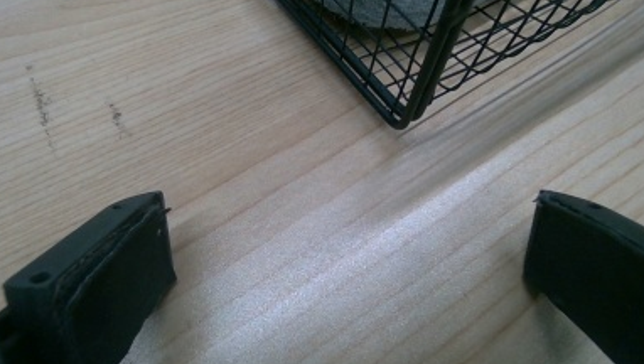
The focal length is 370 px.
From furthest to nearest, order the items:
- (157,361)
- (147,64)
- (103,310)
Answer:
(147,64) → (157,361) → (103,310)

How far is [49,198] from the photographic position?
10.4 centimetres

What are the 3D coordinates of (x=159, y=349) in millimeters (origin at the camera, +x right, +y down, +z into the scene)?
(-39, 41, 87)

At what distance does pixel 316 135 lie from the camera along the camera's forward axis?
0.380 ft

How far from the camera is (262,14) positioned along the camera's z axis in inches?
5.53

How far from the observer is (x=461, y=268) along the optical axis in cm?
9.8

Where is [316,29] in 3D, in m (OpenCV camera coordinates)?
(-0.002, -0.053, 0.128)

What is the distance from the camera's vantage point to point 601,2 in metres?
0.139

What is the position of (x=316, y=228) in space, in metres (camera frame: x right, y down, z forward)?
(-0.002, 0.013, 0.102)

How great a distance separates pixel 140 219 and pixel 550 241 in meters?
0.087

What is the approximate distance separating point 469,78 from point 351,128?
4.6cm

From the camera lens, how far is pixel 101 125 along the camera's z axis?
0.115 metres

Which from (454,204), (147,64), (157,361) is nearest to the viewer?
(157,361)

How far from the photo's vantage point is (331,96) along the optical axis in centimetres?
12.3

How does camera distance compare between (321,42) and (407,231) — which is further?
(321,42)

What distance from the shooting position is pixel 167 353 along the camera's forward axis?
86 mm

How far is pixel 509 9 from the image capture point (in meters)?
0.146

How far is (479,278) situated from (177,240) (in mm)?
82

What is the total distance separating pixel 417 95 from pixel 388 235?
38 mm

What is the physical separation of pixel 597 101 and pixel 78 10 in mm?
193

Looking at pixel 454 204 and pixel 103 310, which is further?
pixel 454 204

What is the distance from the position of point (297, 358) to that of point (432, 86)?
74 mm
